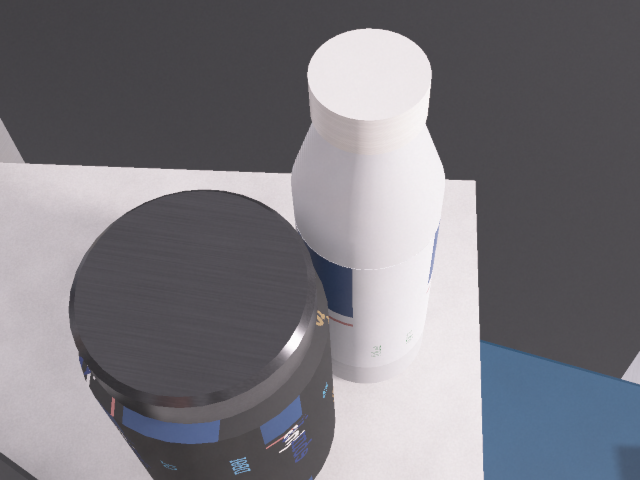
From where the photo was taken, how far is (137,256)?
0.728 feet

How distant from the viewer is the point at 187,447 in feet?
0.71

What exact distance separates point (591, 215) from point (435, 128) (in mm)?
159

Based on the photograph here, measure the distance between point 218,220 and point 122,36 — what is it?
0.56m

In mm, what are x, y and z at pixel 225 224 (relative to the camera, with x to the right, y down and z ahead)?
(-25, -4, 226)

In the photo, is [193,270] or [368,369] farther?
[368,369]

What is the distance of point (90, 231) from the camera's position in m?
0.35

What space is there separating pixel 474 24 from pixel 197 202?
417 mm

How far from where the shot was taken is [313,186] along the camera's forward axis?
225mm

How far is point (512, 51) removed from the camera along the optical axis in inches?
23.81

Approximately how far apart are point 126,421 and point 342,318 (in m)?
0.08

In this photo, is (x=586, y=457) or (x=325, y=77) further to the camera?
(x=586, y=457)

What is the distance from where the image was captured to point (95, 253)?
0.731 ft

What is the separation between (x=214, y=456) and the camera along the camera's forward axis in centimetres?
22.4

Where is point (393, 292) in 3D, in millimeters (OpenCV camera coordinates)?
(22, 16, 254)

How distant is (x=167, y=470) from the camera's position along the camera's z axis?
0.793ft

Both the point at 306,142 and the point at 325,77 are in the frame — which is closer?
the point at 325,77

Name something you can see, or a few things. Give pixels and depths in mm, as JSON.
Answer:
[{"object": "bottle", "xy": [370, 198], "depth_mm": 219}]
